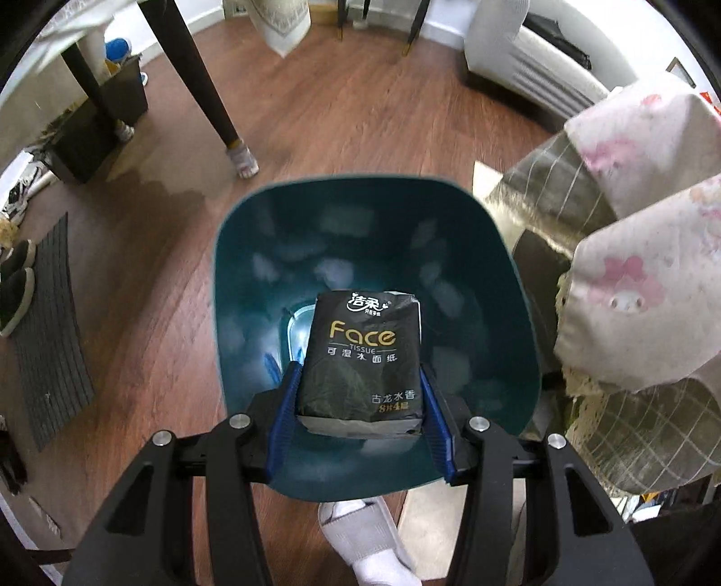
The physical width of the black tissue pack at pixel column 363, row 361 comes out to 5.0 centimeters.
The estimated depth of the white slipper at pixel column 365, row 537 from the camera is 29.7 centimeters.
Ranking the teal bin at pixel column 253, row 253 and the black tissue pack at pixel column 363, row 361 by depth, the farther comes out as the teal bin.
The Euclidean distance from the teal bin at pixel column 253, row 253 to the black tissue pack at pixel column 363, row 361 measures 16.5 centimeters.
